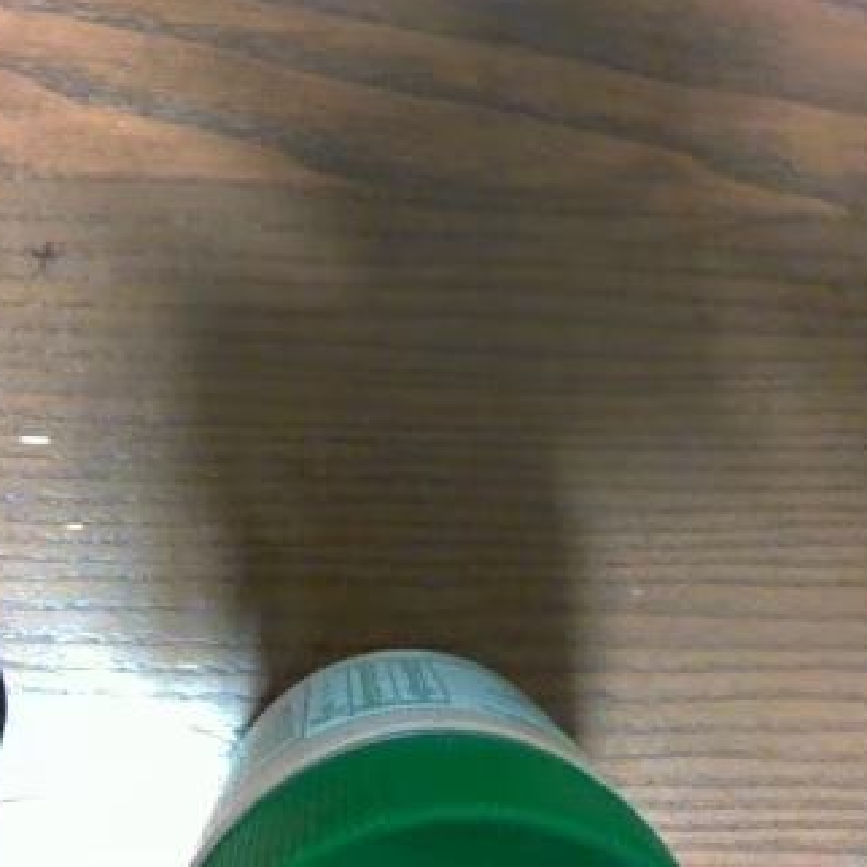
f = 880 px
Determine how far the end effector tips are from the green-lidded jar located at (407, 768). 0.7 cm.
